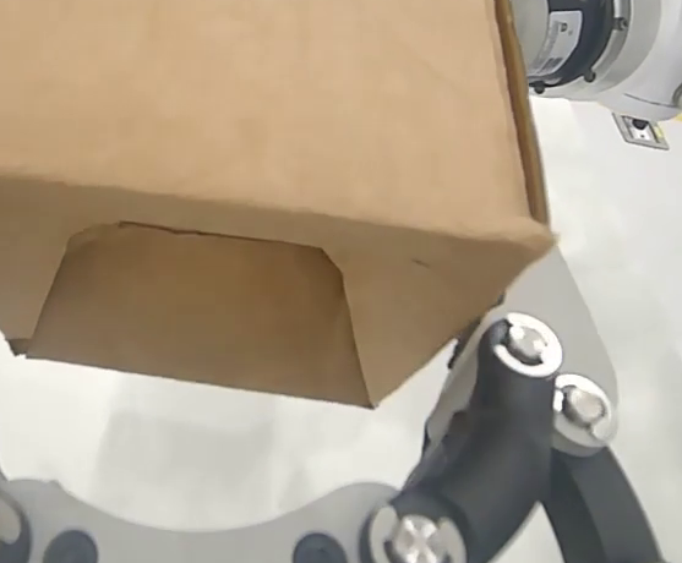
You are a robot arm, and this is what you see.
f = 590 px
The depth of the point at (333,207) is 6.5 centimeters.
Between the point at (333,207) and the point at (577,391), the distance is 5.0 centimeters.
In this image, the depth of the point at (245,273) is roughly 11.5 centimeters.
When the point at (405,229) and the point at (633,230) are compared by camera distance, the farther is the point at (633,230).
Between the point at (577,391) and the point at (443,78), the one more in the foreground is the point at (443,78).
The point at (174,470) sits 31.0 centimeters from the camera.
